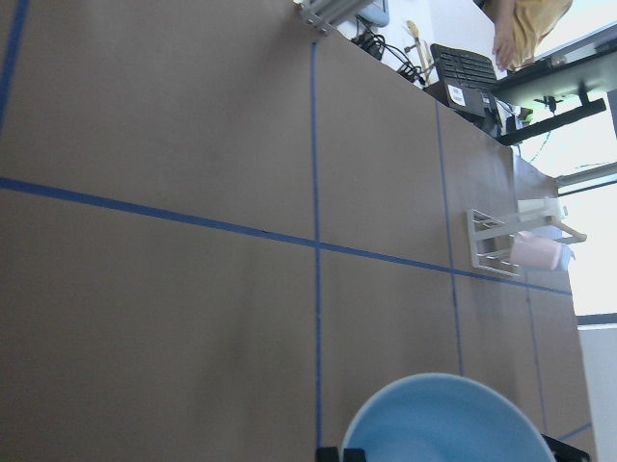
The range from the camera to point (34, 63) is 42.3 cm.
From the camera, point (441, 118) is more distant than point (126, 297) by 60.1 cm.
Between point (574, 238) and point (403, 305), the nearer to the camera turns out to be point (403, 305).
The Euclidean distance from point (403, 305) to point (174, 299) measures 44.1 cm.
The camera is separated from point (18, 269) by 38.1 cm.
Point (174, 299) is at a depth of 47.8 cm.
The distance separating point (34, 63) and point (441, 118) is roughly 84.8 cm.
